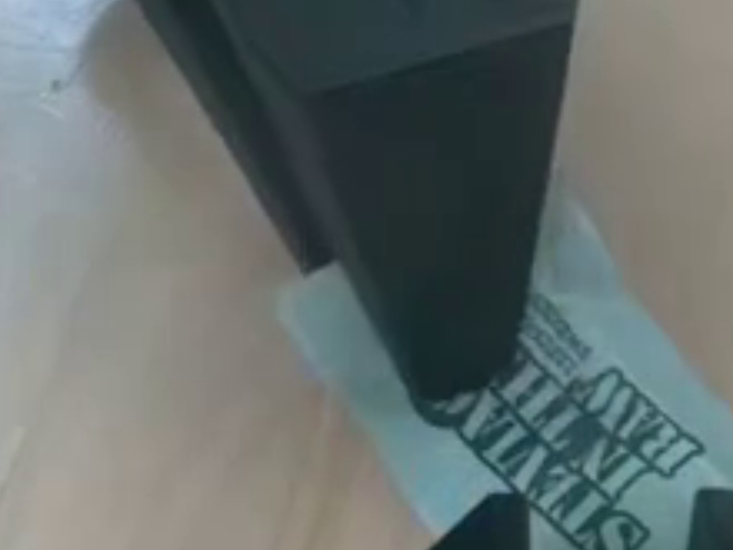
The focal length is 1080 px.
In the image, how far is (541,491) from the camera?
11.0 cm

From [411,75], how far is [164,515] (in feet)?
0.189

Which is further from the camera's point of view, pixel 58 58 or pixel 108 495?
pixel 58 58

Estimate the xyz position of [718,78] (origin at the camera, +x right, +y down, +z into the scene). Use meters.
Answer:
(0.043, -0.024, 0.131)

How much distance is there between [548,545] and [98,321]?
6.5 centimetres

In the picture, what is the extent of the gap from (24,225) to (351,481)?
0.207 feet

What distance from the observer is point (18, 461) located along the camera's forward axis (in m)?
0.133

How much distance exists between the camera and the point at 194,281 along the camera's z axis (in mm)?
140

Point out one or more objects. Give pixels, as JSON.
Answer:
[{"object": "white Stevia packet", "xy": [598, 468]}]

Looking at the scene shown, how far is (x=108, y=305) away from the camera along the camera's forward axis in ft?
0.465

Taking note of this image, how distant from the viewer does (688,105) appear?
0.130 meters

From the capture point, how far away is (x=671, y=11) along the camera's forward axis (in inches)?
5.46

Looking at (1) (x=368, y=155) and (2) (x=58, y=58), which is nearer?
(1) (x=368, y=155)

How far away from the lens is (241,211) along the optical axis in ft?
0.470

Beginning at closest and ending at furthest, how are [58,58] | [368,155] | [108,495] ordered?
[368,155]
[108,495]
[58,58]

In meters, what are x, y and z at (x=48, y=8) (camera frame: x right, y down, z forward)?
(-0.047, -0.040, 0.177)

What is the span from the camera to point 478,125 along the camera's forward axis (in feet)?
0.333
